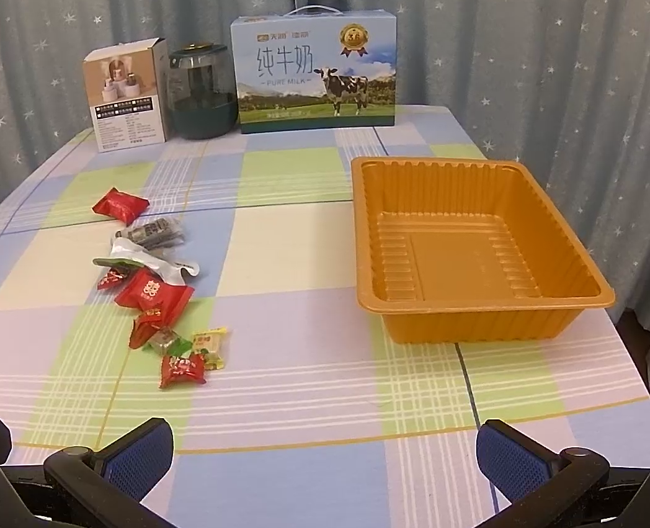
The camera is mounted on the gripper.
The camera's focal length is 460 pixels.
Prompt: How far away from the viewer does the spot at pixel (93, 193) sit?
A: 1.326 m
B: 0.156 m
C: 0.649 m
D: 0.318 m
Response: C

Prompt: Depth of the spot at pixel (414, 489) from the viewer?
A: 0.067 m
B: 0.279 m
C: 0.569 m
D: 0.137 m
Response: B

Prompt: Compute the depth of the spot at pixel (307, 72) in camera coordinates.
A: 0.392 m
B: 0.746 m
Response: B

Prompt: How much distance separates the camera from the spot at pixel (401, 81)?
A: 0.533 m
B: 0.957 m
Response: B

Prompt: Which lies at the greater depth: the spot at pixel (201, 76) or the spot at pixel (369, 368)?
A: the spot at pixel (201, 76)
B: the spot at pixel (369, 368)
Response: A

